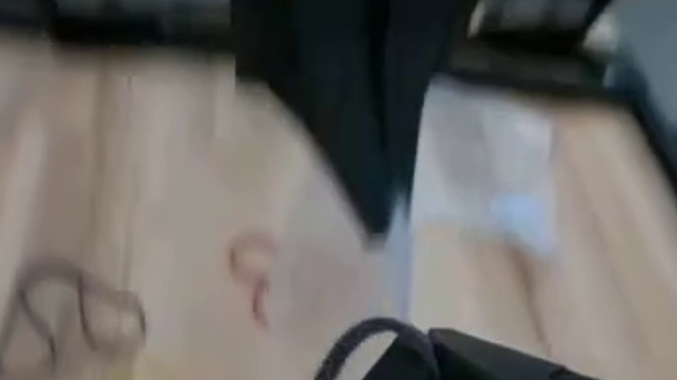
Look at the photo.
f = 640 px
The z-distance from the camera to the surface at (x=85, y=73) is 497 mm.
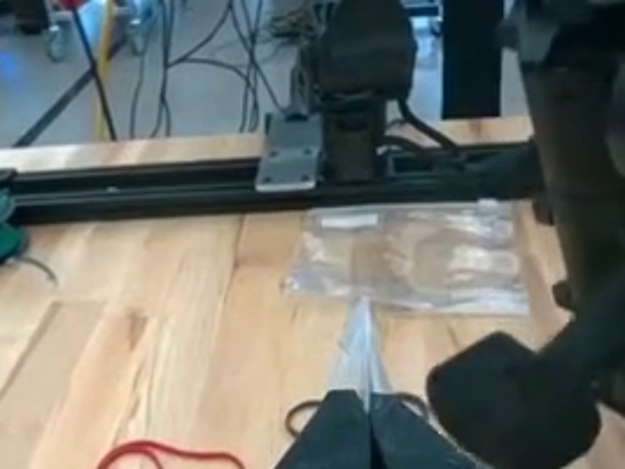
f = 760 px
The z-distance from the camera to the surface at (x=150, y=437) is 422 mm.
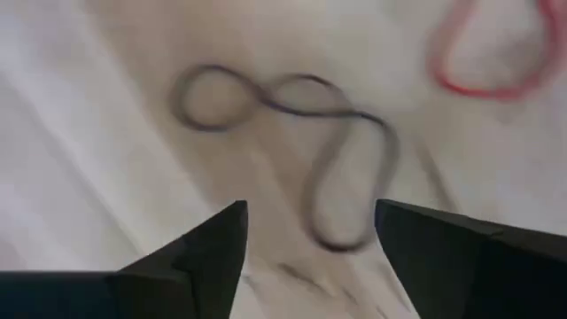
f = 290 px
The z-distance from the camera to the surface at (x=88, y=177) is 139 mm.
